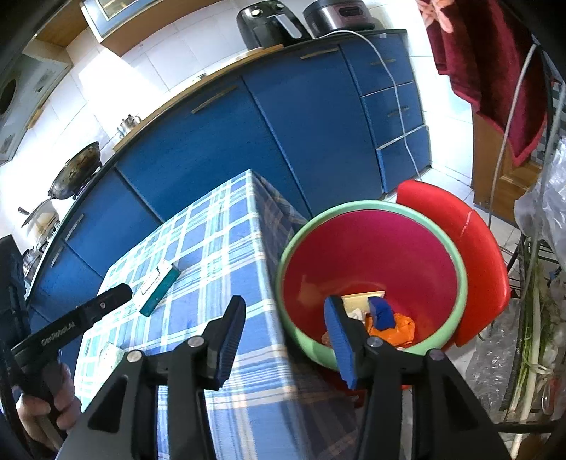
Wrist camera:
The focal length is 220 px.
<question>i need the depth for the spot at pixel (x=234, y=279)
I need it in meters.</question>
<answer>0.238 meters</answer>
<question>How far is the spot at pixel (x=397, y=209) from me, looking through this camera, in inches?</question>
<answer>11.3 inches</answer>
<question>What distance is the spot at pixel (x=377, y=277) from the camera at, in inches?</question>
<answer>15.8 inches</answer>
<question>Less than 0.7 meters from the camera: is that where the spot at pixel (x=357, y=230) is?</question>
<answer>yes</answer>
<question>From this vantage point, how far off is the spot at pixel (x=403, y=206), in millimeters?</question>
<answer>283 millimeters</answer>
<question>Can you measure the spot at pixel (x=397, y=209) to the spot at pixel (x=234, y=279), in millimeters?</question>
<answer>247 millimeters</answer>
